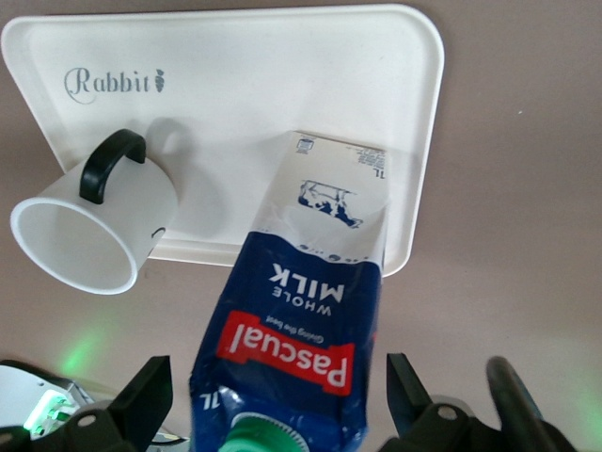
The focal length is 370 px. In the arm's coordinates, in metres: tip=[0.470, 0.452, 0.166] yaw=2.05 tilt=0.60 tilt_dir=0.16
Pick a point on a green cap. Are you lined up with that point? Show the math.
Green cap: pixel (251, 433)
Spot straight below the gripper: (331, 172)
Error right in the image ≈ -0.001 m
Error up in the image ≈ 0.009 m, ignoring height (the point only appears below the landing spot because of the viewpoint)
Image right, in the arm's axes = (cos(yaw), sin(yaw)) = (cos(2.05), sin(2.05)) = (-0.461, 0.887)
Image up, in the arm's axes = (-sin(yaw), cos(yaw)) = (-0.887, -0.461)
Move = error right * image right + error up * image up = -0.001 * (-0.461, 0.887) + 0.009 * (-0.887, -0.461) = (-0.008, -0.005) m
New position = tip + move = (0.470, 0.452) + (-0.008, -0.005) = (0.462, 0.447) m
Length of the move = sqrt((-0.008)^2 + (-0.005)^2) = 0.009 m
Lined up (within 0.02 m)? 0.009 < 0.02, so yes
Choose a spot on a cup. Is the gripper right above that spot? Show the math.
Cup: pixel (90, 230)
Spot straight below the gripper: (331, 172)
Error right in the image ≈ -0.188 m
Error up in the image ≈ -0.040 m
Image right, in the arm's axes = (cos(yaw), sin(yaw)) = (cos(2.05), sin(2.05)) = (-0.461, 0.887)
Image up, in the arm's axes = (-sin(yaw), cos(yaw)) = (-0.887, -0.461)
Move = error right * image right + error up * image up = -0.188 * (-0.461, 0.887) + (-0.040) * (-0.887, -0.461) = (0.122, -0.148) m
New position = tip + move = (0.470, 0.452) + (0.122, -0.148) = (0.592, 0.304) m
Length of the move = sqrt(0.122^2 + (-0.148)^2) = 0.192 m
Lined up (within 0.02 m)? 0.192 >= 0.02, so no
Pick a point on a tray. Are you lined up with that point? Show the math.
Tray: pixel (216, 85)
Spot straight below the gripper: (331, 172)
Error right in the image ≈ -0.086 m
Error up in the image ≈ 0.064 m
Image right, in the arm's axes = (cos(yaw), sin(yaw)) = (cos(2.05), sin(2.05)) = (-0.461, 0.887)
Image up, in the arm's axes = (-sin(yaw), cos(yaw)) = (-0.887, -0.461)
Move = error right * image right + error up * image up = -0.086 * (-0.461, 0.887) + 0.064 * (-0.887, -0.461) = (-0.017, -0.106) m
New position = tip + move = (0.470, 0.452) + (-0.017, -0.106) = (0.453, 0.346) m
Length of the move = sqrt((-0.017)^2 + (-0.106)^2) = 0.107 m
Lined up (within 0.02 m)? 0.107 >= 0.02, so no
